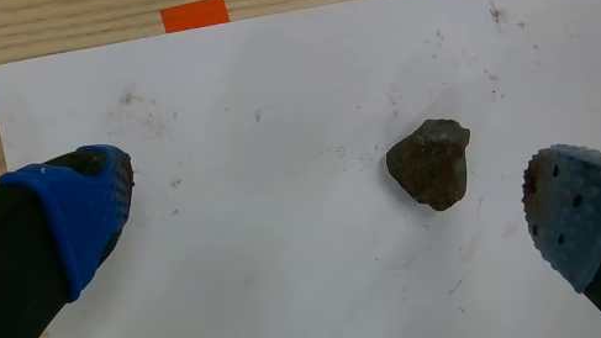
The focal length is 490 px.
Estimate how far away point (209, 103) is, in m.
0.155
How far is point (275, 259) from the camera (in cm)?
16.2
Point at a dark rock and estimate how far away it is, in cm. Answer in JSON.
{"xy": [430, 162], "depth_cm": 14.3}
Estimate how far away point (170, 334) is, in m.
0.163
